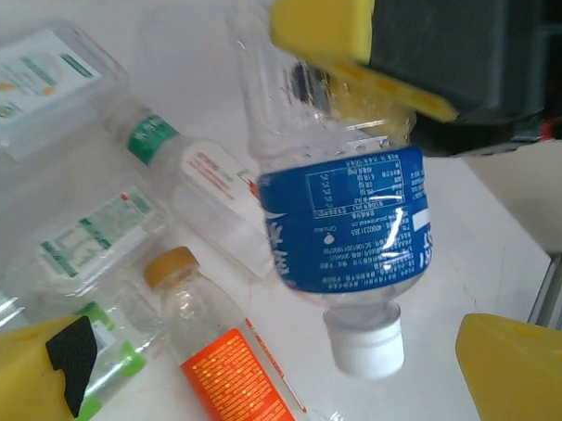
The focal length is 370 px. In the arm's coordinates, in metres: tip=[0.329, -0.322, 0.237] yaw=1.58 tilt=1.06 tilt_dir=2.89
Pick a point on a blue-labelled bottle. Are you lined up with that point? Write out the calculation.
Blue-labelled bottle: pixel (342, 227)
Where the gripper would land if lowered vertically: (153, 391)
Gap right in the picture ≈ 0.025 m
Gap up in the picture ≈ 0.036 m
Picture right, in the arm's axes = (cos(yaw), sin(yaw)) = (cos(1.58), sin(1.58)) = (-0.009, 1.000)
Picture up, in the arm's axes = (-sin(yaw), cos(yaw)) = (-1.000, -0.009)
Move = gap right × picture right + gap up × picture up = 0.025 × (-0.009, 1.000) + 0.036 × (-1.000, -0.009) = (-0.036, 0.025) m
New position = tip + move = (0.329, -0.322) + (-0.036, 0.025) = (0.293, -0.297) m
Length of the move = √((-0.036)² + 0.025²) = 0.044 m
Lined up (within 0.02 m)? 0.044 ≥ 0.02, so no
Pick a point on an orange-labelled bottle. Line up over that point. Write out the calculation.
Orange-labelled bottle: pixel (236, 370)
Where the gripper would land if lowered vertically: (153, 391)
Gap right in the picture ≈ 0.042 m
Gap up in the picture ≈ 0.010 m
Picture right, in the arm's axes = (cos(yaw), sin(yaw)) = (cos(1.58), sin(1.58)) = (-0.009, 1.000)
Picture up, in the arm's axes = (-sin(yaw), cos(yaw)) = (-1.000, -0.009)
Move = gap right × picture right + gap up × picture up = 0.042 × (-0.009, 1.000) + 0.010 × (-1.000, -0.009) = (-0.010, 0.042) m
New position = tip + move = (0.329, -0.322) + (-0.010, 0.042) = (0.319, -0.280) m
Length of the move = √((-0.010)² + 0.042²) = 0.043 m
Already lined up (within 0.02 m)? 0.043 ≥ 0.02, so no
